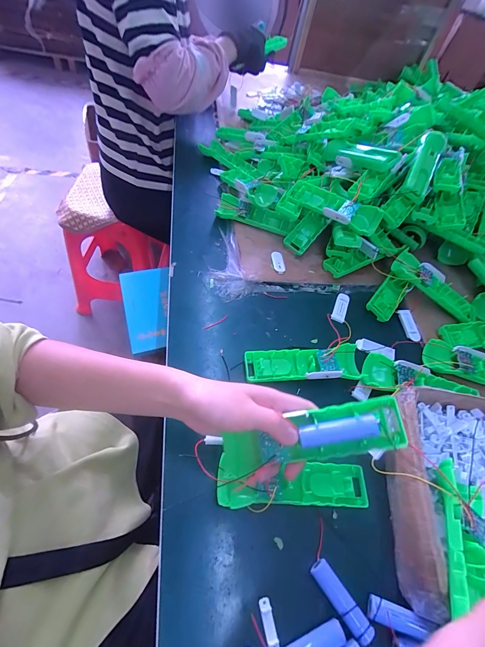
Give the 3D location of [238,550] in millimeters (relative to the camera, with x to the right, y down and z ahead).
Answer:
(-4, 232, 310)

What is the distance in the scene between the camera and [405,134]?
612mm

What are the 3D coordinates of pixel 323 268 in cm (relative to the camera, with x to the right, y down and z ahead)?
(14.2, -9.7, 53.6)

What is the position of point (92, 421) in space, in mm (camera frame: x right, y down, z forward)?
(-226, 147, 458)

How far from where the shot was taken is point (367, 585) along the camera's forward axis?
29.8 cm

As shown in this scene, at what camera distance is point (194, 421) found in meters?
0.285

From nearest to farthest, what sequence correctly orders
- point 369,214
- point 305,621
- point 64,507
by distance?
point 305,621
point 64,507
point 369,214

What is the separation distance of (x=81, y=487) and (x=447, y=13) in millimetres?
1935

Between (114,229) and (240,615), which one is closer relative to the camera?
(240,615)

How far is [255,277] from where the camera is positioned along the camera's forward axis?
0.498 meters

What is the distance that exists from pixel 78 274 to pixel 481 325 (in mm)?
1184

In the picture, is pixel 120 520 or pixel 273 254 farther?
pixel 273 254

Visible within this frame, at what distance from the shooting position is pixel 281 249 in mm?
549

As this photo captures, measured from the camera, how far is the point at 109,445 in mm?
440

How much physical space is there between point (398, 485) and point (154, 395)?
0.271m

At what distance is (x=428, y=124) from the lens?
596 millimetres

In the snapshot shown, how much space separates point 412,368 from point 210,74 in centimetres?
74.0

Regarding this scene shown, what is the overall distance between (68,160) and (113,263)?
942 mm

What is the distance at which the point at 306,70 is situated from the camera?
126.4 cm

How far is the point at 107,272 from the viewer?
140.5 centimetres

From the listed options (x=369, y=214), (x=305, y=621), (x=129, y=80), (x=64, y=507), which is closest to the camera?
(x=305, y=621)

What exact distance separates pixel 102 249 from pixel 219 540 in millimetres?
1400
